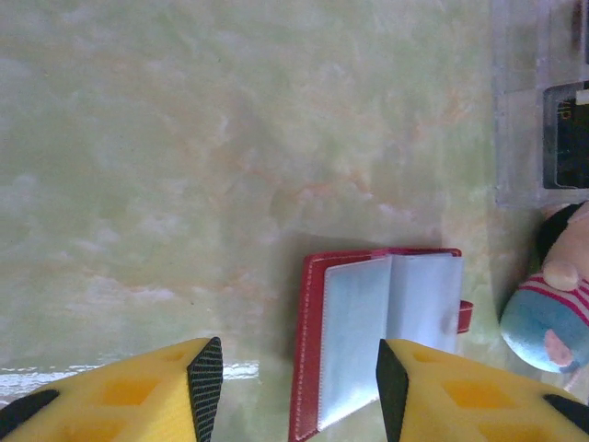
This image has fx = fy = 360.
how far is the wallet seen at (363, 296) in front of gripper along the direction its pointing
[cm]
I'd say 9.7 cm.
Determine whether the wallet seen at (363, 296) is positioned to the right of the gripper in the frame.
Yes
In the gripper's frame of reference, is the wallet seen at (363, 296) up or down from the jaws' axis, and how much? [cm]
The gripper should go 7.2 cm down.
